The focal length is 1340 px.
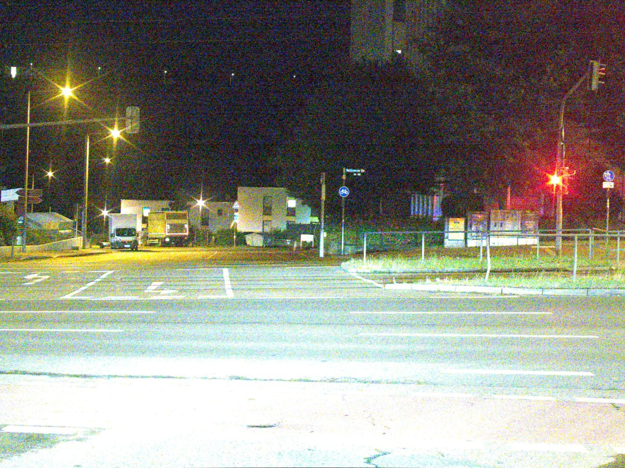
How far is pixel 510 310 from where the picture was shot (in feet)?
67.7

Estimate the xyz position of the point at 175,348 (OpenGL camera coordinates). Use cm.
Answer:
(-156, -130, -1522)

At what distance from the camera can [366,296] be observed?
23.8 meters

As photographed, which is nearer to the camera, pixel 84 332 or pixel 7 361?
pixel 7 361

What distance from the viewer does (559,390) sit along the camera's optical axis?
12.4 metres

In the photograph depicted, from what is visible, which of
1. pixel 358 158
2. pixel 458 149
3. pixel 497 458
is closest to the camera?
pixel 497 458

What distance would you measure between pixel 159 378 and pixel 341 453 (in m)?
4.13

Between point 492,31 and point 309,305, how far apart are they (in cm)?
3454

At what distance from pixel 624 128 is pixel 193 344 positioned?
1640 inches

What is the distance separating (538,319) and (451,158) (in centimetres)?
3510

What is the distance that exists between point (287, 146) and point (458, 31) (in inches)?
1062

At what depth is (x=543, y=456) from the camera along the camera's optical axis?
8.98 m

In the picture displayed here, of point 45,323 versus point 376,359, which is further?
point 45,323

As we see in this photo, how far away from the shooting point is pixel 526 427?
1020 cm

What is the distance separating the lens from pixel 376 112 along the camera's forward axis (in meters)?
58.7

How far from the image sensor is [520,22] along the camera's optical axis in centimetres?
5215

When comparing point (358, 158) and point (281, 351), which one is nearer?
point (281, 351)

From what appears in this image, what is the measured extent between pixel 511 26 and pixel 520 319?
34.5m

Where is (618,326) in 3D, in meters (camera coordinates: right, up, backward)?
(4.26, -1.28, -18.68)

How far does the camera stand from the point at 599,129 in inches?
2442

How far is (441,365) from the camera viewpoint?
46.2ft

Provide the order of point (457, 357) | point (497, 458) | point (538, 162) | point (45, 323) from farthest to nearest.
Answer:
point (538, 162)
point (45, 323)
point (457, 357)
point (497, 458)

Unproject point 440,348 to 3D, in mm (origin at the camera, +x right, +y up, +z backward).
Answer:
(1495, -1328, -15688)
